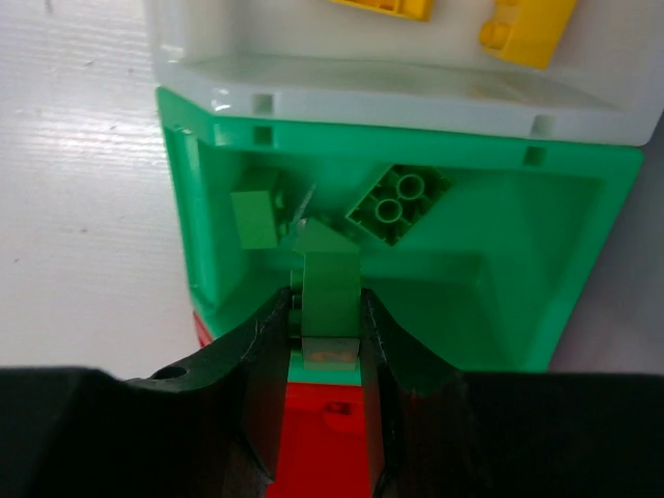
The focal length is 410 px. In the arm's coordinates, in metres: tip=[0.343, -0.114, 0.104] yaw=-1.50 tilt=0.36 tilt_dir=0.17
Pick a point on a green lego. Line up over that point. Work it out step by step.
Green lego: at (332, 276)
Spot straight below the gripper: (325, 297)
Gap right in the picture: about 0.003 m
Gap up in the picture: about 0.013 m
Picture right, in the arm's axes = (cos(yaw), sin(yaw)) = (cos(-1.50), sin(-1.50)) = (0.071, -0.997)
Picture up, in the arm's axes = (-sin(yaw), cos(yaw)) = (0.997, 0.071)
Move = gap right * picture right + gap up * picture up = 0.003 * (0.071, -0.997) + 0.013 * (0.997, 0.071) = (0.013, -0.002) m
Goal = tip + move = (0.343, -0.114) + (0.013, -0.002) = (0.356, -0.116) m
Distance to move = sqrt(0.013^2 + (-0.002)^2) = 0.013 m
Lined up before the move (within 0.02 m)? 0.013 < 0.02, so yes
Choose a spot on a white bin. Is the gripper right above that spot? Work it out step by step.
White bin: at (416, 98)
Spot straight below the gripper: (325, 297)
Gap right in the picture: about 0.029 m
Gap up in the picture: about 0.068 m
Picture right, in the arm's axes = (cos(yaw), sin(yaw)) = (cos(-1.50), sin(-1.50)) = (0.071, -0.997)
Picture up, in the arm's axes = (-sin(yaw), cos(yaw)) = (0.997, 0.071)
Move = gap right * picture right + gap up * picture up = 0.029 * (0.071, -0.997) + 0.068 * (0.997, 0.071) = (0.070, -0.024) m
Goal = tip + move = (0.343, -0.114) + (0.070, -0.024) = (0.413, -0.138) m
Distance to move = sqrt(0.070^2 + (-0.024)^2) = 0.074 m
Lined up (within 0.02 m)? 0.074 >= 0.02, so no
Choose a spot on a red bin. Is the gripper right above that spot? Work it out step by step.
Red bin: at (321, 436)
Spot straight below the gripper: (325, 297)
Gap right in the picture: about -0.012 m
Gap up in the picture: about -0.164 m
Picture right, in the arm's axes = (cos(yaw), sin(yaw)) = (cos(-1.50), sin(-1.50)) = (0.071, -0.997)
Picture up, in the arm's axes = (-sin(yaw), cos(yaw)) = (0.997, 0.071)
Move = gap right * picture right + gap up * picture up = -0.012 * (0.071, -0.997) + (-0.164) * (0.997, 0.071) = (-0.164, 0.000) m
Goal = tip + move = (0.343, -0.114) + (-0.164, 0.000) = (0.179, -0.114) m
Distance to move = sqrt((-0.164)^2 + 0.000^2) = 0.164 m
Lined up (within 0.02 m)? 0.164 >= 0.02, so no
